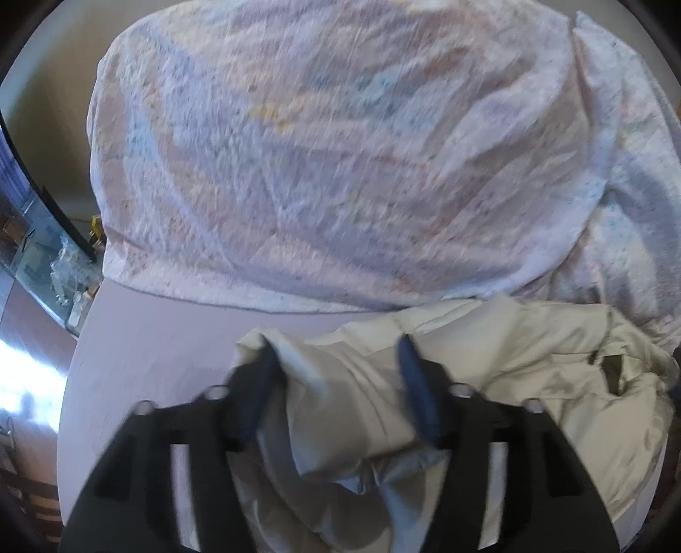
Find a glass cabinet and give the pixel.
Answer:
(55, 264)

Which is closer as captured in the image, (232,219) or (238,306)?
(232,219)

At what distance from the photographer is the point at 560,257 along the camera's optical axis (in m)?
0.174

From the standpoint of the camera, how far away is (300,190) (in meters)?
0.170

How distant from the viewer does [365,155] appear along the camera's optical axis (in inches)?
5.84

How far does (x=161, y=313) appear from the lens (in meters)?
0.244

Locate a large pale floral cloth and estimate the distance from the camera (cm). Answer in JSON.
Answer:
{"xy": [340, 149], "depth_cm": 14.7}

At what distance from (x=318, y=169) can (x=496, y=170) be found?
4.86 inches

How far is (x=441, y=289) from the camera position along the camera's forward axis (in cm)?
22.1

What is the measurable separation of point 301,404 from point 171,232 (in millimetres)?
223

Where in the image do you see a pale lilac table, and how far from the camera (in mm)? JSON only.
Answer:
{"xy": [161, 340], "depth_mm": 229}

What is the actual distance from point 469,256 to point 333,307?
13.3 cm

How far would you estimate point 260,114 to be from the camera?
136mm

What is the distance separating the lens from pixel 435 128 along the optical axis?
0.137 m

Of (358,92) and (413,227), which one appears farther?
(413,227)

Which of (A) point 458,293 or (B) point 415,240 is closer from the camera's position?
(B) point 415,240

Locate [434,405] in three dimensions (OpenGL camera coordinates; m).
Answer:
(0.028, -0.038, -0.068)

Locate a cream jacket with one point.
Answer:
(489, 374)

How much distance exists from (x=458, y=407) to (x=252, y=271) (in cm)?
20.9

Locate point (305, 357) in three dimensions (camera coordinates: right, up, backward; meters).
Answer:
(-0.012, -0.029, -0.092)

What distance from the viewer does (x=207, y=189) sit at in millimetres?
184
